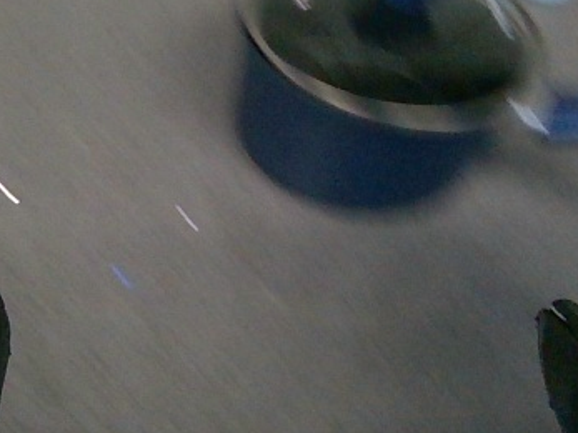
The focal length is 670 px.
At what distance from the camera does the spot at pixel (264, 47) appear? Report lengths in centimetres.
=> 30.9 cm
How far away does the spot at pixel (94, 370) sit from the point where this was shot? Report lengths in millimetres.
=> 278 mm
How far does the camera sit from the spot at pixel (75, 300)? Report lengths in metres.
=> 0.295 m
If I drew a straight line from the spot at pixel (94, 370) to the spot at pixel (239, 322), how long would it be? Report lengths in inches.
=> 2.7 in
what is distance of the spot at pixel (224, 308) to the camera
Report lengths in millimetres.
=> 313 mm
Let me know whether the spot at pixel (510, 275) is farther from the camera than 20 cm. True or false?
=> True
